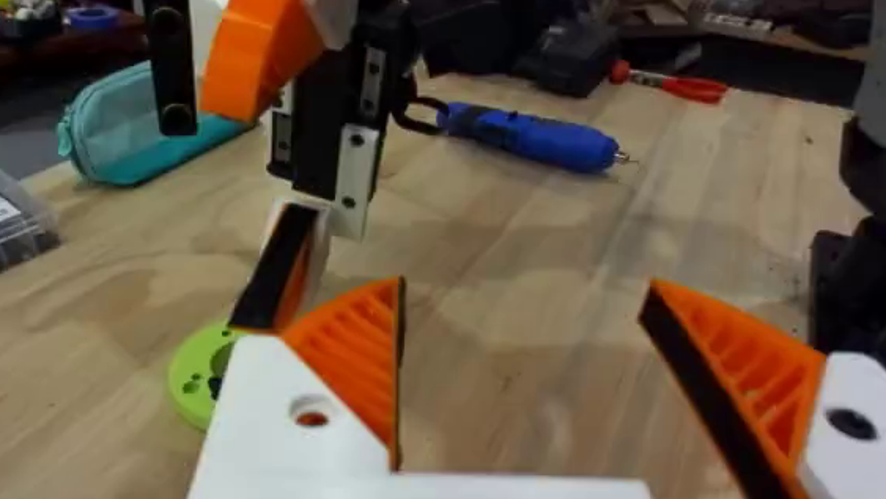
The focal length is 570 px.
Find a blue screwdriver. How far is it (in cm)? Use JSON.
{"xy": [554, 142], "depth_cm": 60.6}
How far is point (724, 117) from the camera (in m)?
0.752
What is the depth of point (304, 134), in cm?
30.3
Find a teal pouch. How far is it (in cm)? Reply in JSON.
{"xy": [118, 148], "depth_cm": 56.8}
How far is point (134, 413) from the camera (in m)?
0.358
